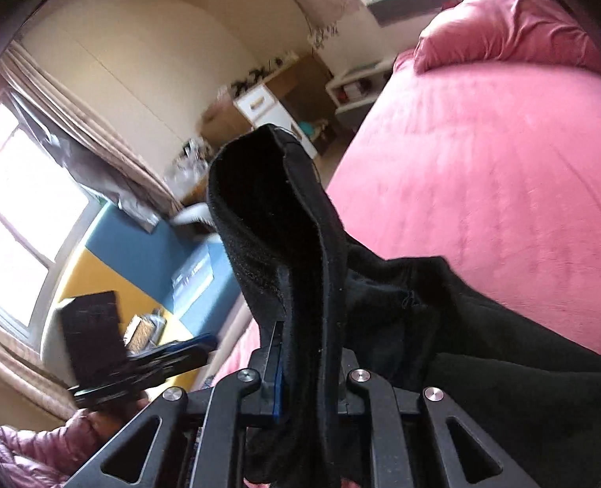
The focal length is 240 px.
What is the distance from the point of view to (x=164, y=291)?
3.535 ft

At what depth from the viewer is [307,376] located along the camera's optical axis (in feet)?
0.28

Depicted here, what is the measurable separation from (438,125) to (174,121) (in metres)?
1.62

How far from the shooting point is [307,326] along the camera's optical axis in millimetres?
91

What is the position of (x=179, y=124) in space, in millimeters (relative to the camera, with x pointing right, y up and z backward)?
(-827, 848, -1378)

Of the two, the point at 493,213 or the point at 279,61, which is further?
the point at 279,61

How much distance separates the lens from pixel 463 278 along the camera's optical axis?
0.19m

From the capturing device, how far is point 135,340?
78.1cm

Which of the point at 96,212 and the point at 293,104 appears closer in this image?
the point at 96,212

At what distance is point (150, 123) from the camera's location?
49.25 inches

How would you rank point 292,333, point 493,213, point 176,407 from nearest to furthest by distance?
1. point 176,407
2. point 292,333
3. point 493,213

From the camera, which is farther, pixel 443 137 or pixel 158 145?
pixel 158 145

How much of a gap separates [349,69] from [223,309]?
1.68 meters

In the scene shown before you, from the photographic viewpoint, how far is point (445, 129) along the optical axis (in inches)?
13.53

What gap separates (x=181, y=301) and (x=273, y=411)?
93.8 centimetres

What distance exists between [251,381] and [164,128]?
5.744ft

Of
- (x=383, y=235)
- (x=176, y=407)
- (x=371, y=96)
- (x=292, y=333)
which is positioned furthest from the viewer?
(x=371, y=96)

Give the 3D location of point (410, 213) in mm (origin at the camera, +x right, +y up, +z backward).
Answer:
(139, 41, -285)

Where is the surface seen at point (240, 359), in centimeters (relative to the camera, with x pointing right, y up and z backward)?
(-8.9, -16.8, -31.9)

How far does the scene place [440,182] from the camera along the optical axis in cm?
28.2

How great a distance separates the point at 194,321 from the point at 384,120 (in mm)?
802

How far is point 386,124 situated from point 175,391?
580 mm

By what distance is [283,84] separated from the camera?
4.846ft
